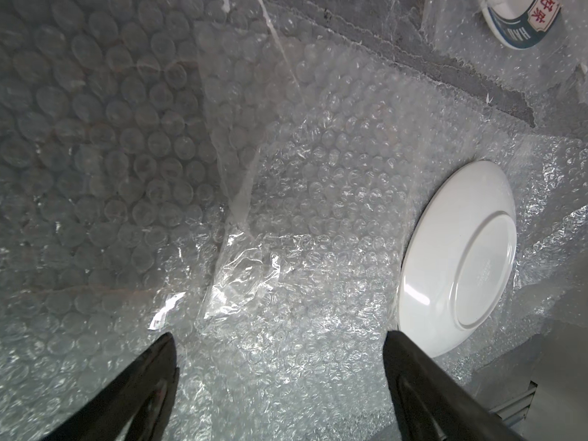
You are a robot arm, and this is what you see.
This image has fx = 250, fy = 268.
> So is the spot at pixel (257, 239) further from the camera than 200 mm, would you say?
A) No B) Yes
A
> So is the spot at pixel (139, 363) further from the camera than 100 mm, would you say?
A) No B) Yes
A
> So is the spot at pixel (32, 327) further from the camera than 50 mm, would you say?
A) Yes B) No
A
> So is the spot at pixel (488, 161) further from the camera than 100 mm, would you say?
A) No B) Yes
B
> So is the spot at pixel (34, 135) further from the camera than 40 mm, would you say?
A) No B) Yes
B
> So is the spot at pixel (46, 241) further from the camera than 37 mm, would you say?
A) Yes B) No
A
